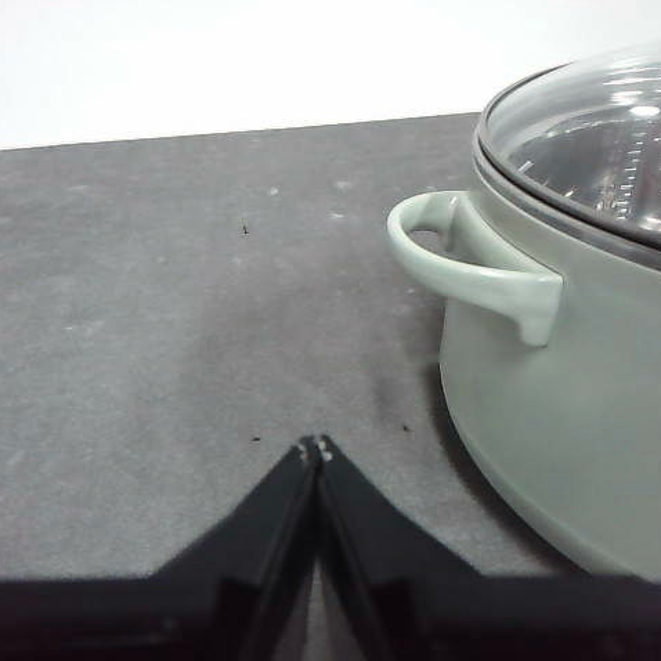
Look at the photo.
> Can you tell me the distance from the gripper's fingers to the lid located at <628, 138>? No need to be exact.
10 inches
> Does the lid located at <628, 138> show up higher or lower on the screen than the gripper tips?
higher
